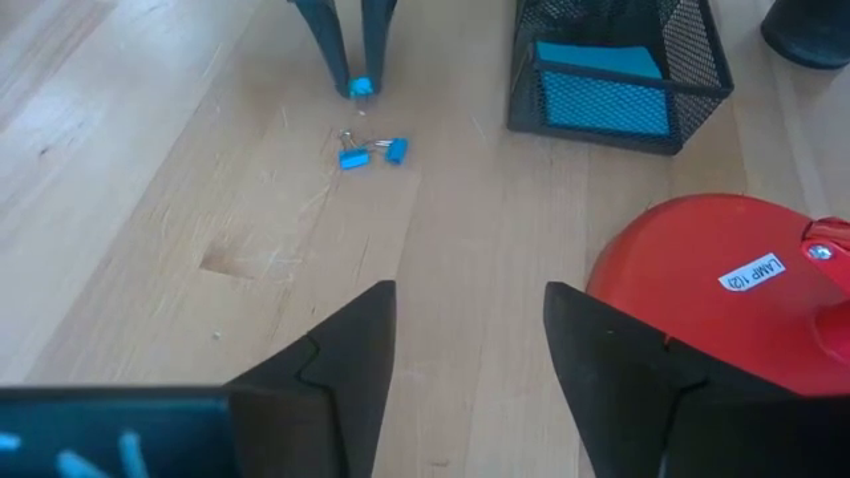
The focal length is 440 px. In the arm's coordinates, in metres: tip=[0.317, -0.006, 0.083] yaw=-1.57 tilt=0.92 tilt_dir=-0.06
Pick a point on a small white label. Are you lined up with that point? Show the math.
Small white label: at (765, 267)
Going straight down, the gripper lands at: (428, 396)
Error right in the picture ≈ 0.154 m
Error up in the picture ≈ 0.052 m
Picture right, in the arm's axes = (cos(yaw), sin(yaw)) = (cos(-1.57), sin(-1.57)) = (0.001, -1.000)
Picture up, in the arm's axes = (-sin(yaw), cos(yaw)) = (1.000, 0.001)
Move = error right × picture right + error up × picture up = 0.154 × (0.001, -1.000) + 0.052 × (1.000, 0.001) = (0.052, -0.154) m
Target = tip + move = (0.317, -0.006) + (0.052, -0.154) = (0.369, -0.160) m
Length of the move = √(0.052² + (-0.154)²) = 0.163 m
Lined up (within 0.02 m)? 0.163 ≥ 0.02, so no
